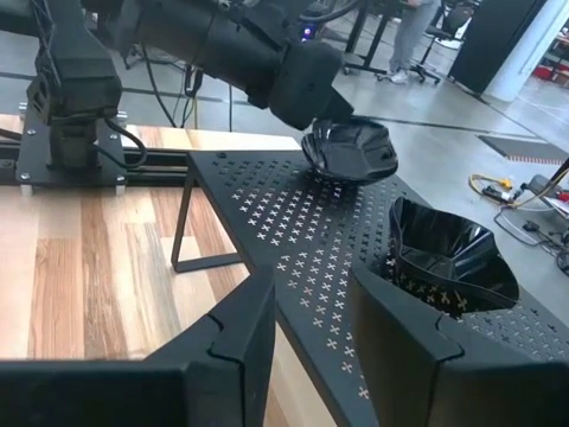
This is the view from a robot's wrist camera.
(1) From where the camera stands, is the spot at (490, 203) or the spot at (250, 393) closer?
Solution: The spot at (250, 393).
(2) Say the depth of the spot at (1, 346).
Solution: 0.319 metres.
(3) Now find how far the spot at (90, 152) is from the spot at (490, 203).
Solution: 3.307 metres.
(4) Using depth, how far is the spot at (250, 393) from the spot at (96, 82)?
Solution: 0.452 metres.
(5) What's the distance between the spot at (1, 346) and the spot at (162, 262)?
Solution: 0.170 metres.
